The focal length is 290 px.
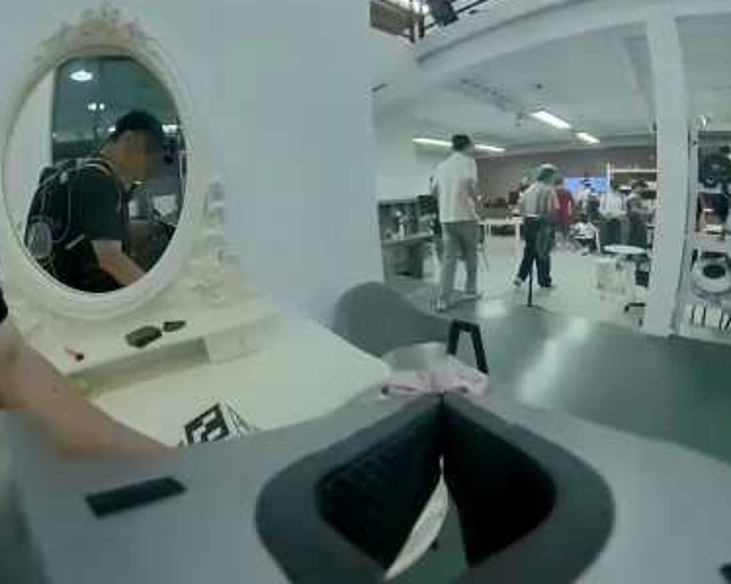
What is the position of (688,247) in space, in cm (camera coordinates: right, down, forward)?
(215.3, -23.6, 123.4)

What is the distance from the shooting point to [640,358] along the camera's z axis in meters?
1.41

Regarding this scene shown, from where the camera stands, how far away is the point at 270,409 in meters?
0.54

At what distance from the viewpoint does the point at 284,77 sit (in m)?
0.74

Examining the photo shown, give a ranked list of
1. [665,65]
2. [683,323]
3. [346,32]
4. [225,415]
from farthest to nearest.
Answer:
[683,323], [665,65], [346,32], [225,415]

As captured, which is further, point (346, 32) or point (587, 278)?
point (587, 278)

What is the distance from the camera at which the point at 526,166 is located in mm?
4988

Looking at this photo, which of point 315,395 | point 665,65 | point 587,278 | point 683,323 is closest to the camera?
point 315,395

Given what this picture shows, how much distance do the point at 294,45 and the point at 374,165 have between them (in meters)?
0.47

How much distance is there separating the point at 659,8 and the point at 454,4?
7.561 feet

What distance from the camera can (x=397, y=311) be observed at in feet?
3.63

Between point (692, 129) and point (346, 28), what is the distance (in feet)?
7.12

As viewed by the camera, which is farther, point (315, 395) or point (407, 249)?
point (407, 249)

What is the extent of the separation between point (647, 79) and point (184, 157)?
14.542ft

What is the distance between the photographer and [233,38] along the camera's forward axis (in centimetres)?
62.7

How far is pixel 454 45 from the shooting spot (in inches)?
87.27

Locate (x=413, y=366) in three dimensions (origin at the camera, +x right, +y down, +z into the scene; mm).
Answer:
(173, 283, 1107)

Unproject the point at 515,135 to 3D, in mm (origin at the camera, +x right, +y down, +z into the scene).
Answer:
(2673, -2904, 4505)

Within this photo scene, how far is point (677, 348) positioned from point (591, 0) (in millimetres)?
2680

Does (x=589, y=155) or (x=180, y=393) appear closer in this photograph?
(x=180, y=393)

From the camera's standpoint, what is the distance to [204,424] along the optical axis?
0.34 metres

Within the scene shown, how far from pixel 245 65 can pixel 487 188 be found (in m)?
6.33

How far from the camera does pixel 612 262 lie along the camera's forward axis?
297.1 centimetres
